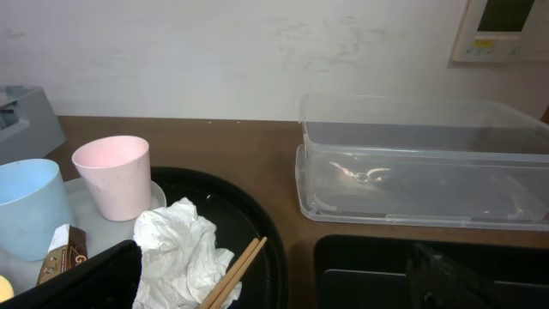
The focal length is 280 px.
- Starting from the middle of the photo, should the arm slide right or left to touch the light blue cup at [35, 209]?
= left
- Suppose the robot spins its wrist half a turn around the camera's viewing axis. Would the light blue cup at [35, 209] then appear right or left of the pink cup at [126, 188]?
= right
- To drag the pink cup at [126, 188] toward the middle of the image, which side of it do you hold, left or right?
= right
